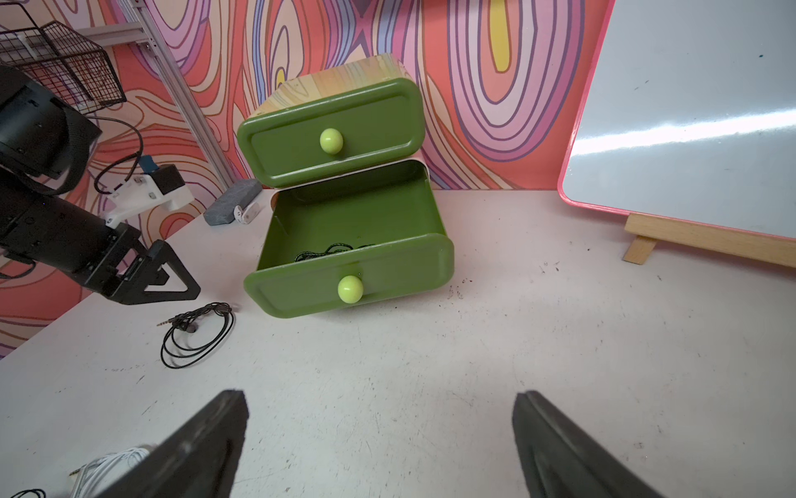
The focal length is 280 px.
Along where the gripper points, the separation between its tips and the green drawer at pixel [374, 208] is 31.0 centimetres.
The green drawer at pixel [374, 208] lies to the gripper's left.
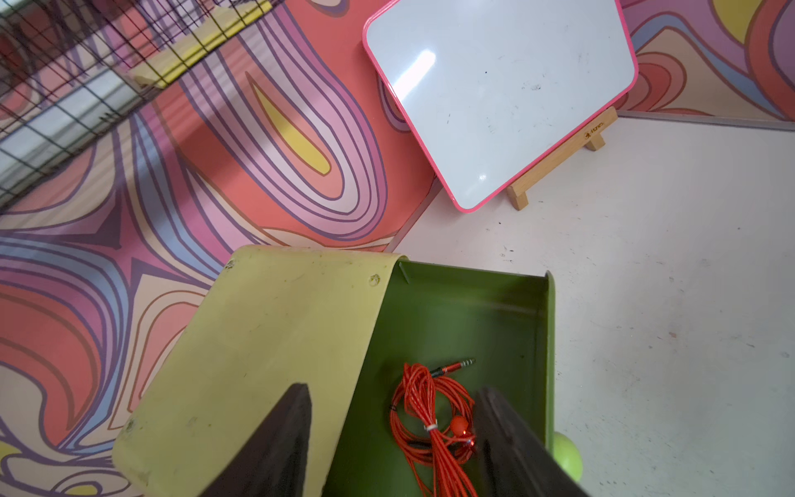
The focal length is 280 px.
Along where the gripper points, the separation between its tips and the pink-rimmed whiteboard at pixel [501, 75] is 38.4 centimetres.
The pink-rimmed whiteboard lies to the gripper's right.
